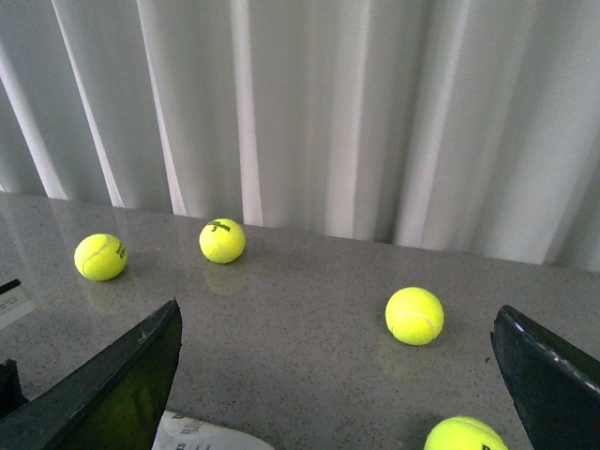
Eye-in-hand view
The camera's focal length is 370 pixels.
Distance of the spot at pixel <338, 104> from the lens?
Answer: 56.5 cm
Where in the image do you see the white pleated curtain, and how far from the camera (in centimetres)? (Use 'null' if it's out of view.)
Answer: <329, 112>, 58.5 cm
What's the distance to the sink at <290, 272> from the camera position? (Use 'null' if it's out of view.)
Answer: null
